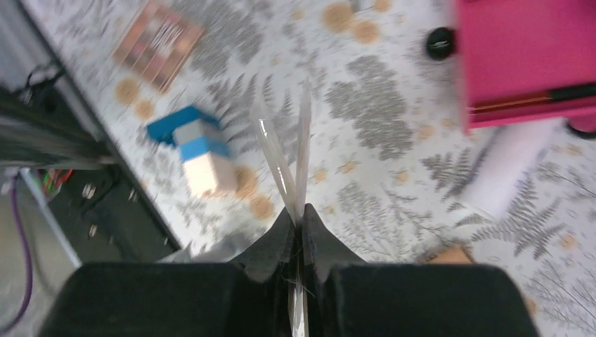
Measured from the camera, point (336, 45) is 15 inches away.
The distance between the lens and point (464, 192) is 12 inches.
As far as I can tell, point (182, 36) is 16 inches from the camera.
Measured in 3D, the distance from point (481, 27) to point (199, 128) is 12 inches.
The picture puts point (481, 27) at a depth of 11 inches.
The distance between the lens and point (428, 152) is 14 inches.
